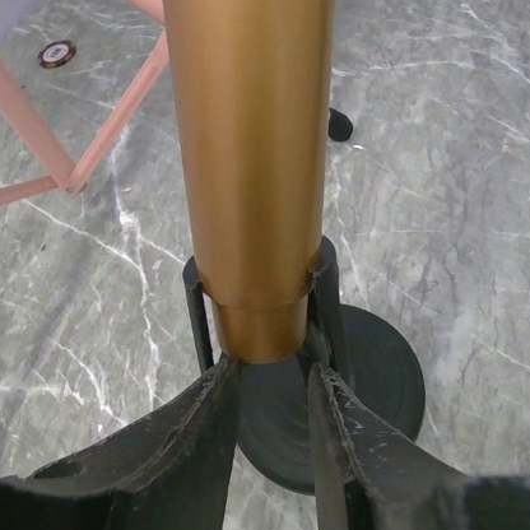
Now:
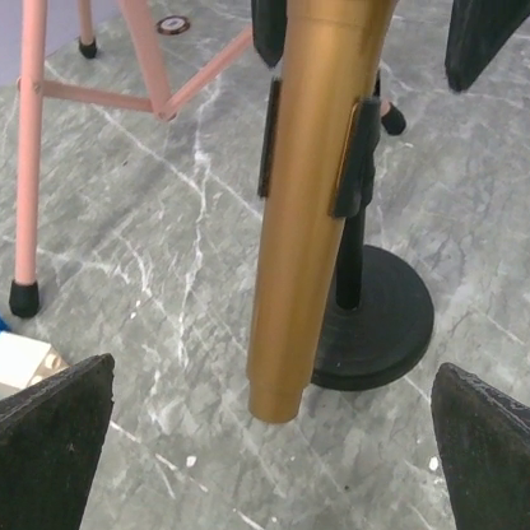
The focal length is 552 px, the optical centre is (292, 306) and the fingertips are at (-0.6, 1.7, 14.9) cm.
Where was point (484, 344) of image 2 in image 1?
[502, 387]
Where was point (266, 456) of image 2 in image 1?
out of view
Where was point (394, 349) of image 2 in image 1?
[395, 420]
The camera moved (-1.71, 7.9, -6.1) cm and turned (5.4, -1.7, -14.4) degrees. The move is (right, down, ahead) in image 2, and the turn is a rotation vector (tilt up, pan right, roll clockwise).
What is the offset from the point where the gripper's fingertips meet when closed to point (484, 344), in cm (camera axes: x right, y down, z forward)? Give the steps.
Same point in image 1: (502, 387)
Lens distortion: small
Corrected for the turn = (502, 387) rotated by (-5.4, 1.7, 14.4) degrees = (491, 496)
Parallax in y = 496 - 344 = 152 px
Pixels from centre = 496 - 306 = 190 px
Depth = (focal length × move down - pixels from centre × move ahead) / parallax = (552 × 7.9 - 190 × (-6.1)) / 152 = (4360.8 - (-1159)) / 152 = 5519.8 / 152 = 36.3 cm
Right of the camera = (x - centre x) × depth / focal length = (484 - 292) × 36.3 / 552 = 12.6 cm
Down from the camera = (y - centre y) × depth / focal length = (344 - 306) × 36.3 / 552 = 2.5 cm
From the fingertips = (right, down, depth) - fingertips = (12.6, 2.5, 36.3) - (-0.6, 1.7, 14.9) = (13.2, 0.8, 21.4) cm
Would the fingertips close on that exact spot? no
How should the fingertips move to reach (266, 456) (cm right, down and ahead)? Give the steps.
Same point in image 1: out of view, so can't triangulate
Depth ≈ 32.7 cm
Right of the camera = (x - centre x) × depth / focal length = (266 - 292) × 32.7 / 552 = -1.5 cm
Down from the camera = (y - centre y) × depth / focal length = (456 - 306) × 32.7 / 552 = 8.9 cm
From the fingertips = (right, down, depth) - fingertips = (-1.5, 8.9, 32.7) - (-0.6, 1.7, 14.9) = (-0.9, 7.2, 17.8) cm
Would the fingertips close on that exact spot? no
